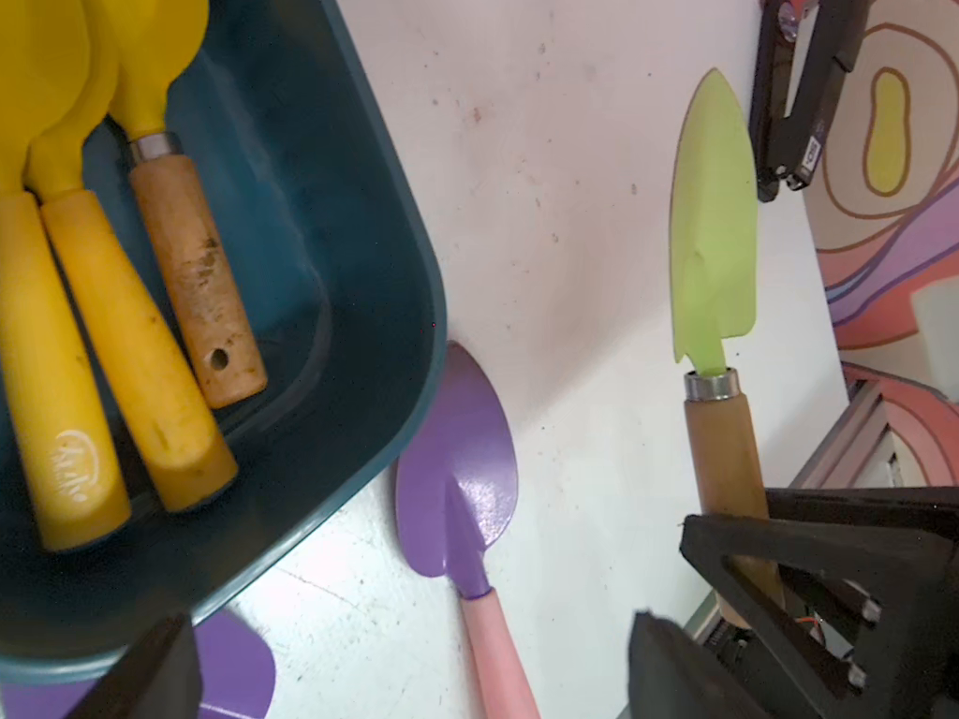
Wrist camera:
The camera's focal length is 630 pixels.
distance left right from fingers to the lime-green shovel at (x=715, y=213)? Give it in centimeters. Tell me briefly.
Maybe 11.1 centimeters right.
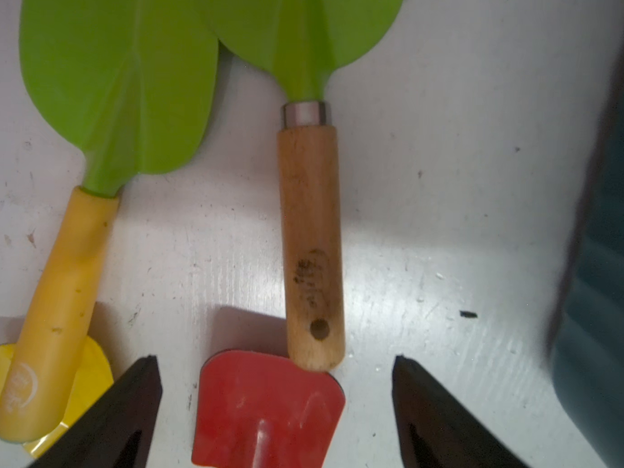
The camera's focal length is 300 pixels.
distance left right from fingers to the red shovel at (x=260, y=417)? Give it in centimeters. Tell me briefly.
Maybe 0.6 centimeters left.
